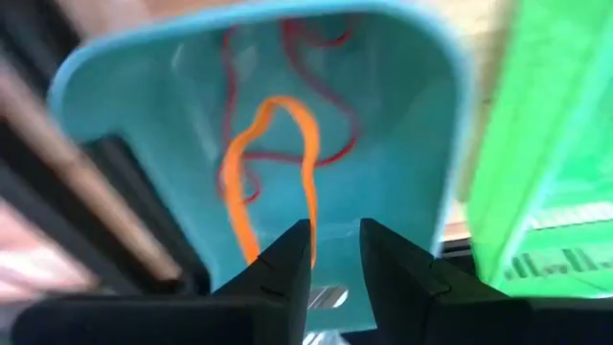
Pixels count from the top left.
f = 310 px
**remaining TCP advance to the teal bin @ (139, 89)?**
0.7 cm

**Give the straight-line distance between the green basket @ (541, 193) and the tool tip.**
7.0 cm

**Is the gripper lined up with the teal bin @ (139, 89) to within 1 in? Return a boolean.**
false

